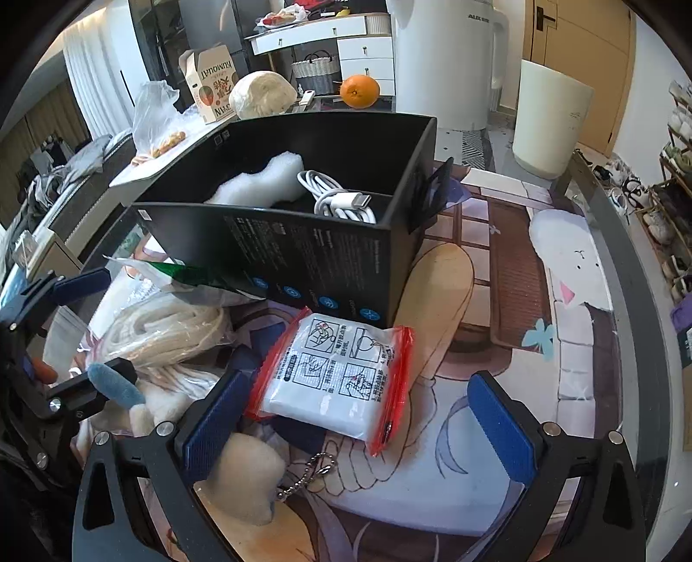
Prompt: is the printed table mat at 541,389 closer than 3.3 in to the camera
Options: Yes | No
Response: No

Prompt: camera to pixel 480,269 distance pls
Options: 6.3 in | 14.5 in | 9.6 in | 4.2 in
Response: 6.3 in

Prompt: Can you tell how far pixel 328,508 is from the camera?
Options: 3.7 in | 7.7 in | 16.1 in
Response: 3.7 in

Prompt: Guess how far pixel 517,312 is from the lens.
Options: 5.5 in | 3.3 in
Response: 5.5 in

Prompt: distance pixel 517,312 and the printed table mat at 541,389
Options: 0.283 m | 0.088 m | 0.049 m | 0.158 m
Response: 0.049 m

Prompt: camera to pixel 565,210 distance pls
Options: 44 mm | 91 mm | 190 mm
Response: 190 mm

